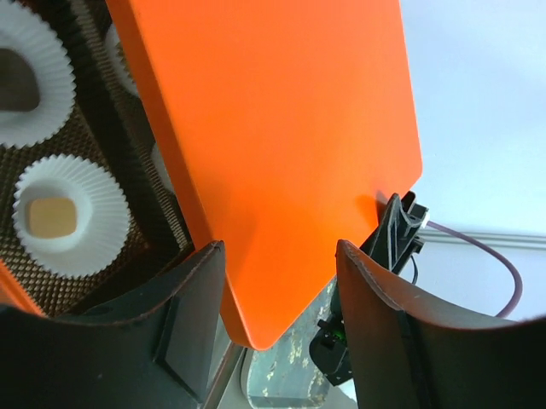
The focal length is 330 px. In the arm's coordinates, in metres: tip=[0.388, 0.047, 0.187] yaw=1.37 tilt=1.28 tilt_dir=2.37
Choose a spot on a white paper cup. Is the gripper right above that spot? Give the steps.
White paper cup: pixel (82, 253)
Going straight down, the gripper lands at: (237, 246)
Offset right in the image ≈ -0.005 m
Offset up in the image ≈ -0.008 m
Image right, in the arm's axes = (cos(yaw), sin(yaw)) = (cos(1.37), sin(1.37)) = (0.199, 0.980)
Image up, in the arm's axes = (-sin(yaw), cos(yaw)) = (-0.980, 0.199)
Move = offset right · image right + offset up · image up = -0.005 · (0.199, 0.980) + (-0.008) · (-0.980, 0.199) = (0.007, -0.006) m
Goal = tip + move = (0.388, 0.047) + (0.007, -0.006) = (0.395, 0.041) m
Length of the move = √(0.007² + (-0.006)²) = 0.009 m
Lined up (within 0.02 m)? 0.009 < 0.02, so yes
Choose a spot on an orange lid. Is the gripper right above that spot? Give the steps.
Orange lid: pixel (277, 101)
Going straight down, the gripper lands at: (237, 246)
Offset right in the image ≈ 0.025 m
Offset up in the image ≈ 0.078 m
Image right, in the arm's axes = (cos(yaw), sin(yaw)) = (cos(1.37), sin(1.37)) = (0.199, 0.980)
Image up, in the arm's axes = (-sin(yaw), cos(yaw)) = (-0.980, 0.199)
Move = offset right · image right + offset up · image up = 0.025 · (0.199, 0.980) + 0.078 · (-0.980, 0.199) = (-0.071, 0.040) m
Goal = tip + move = (0.388, 0.047) + (-0.071, 0.040) = (0.317, 0.087) m
Length of the move = √((-0.071)² + 0.040²) = 0.081 m
Lined up (within 0.02 m)? 0.081 ≥ 0.02, so no
